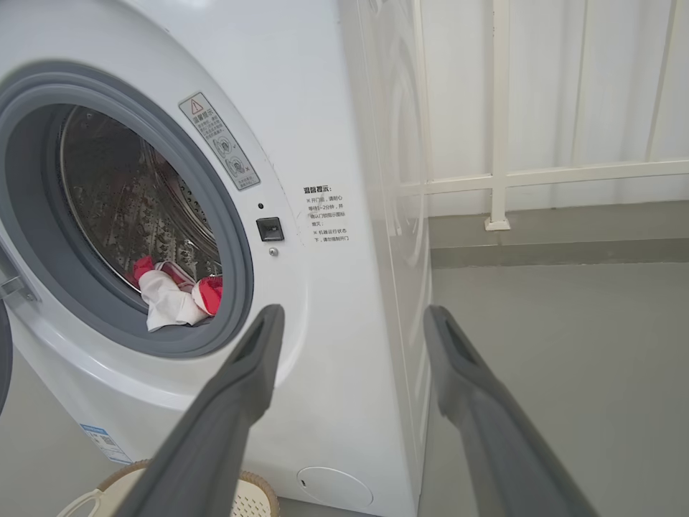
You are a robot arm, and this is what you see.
Prompt: What depth would a depth sensor at the camera report for the spot at pixel (423, 485)?
Response: Around 52.3 cm.

Prompt: Find the distance between the spot at pixel (313, 407) and the camera.
Response: The depth is 37.9 cm.

Prompt: How much more depth does the spot at pixel (354, 380) have than the spot at pixel (310, 274)?
Response: Approximately 4.5 cm.

Prompt: Compute the norm of the vector from the spot at pixel (310, 274) to the spot at pixel (423, 485).
Response: Looks like 42.5 cm.

Prompt: depth from camera for the spot at pixel (623, 20)
Response: Around 75.0 cm.

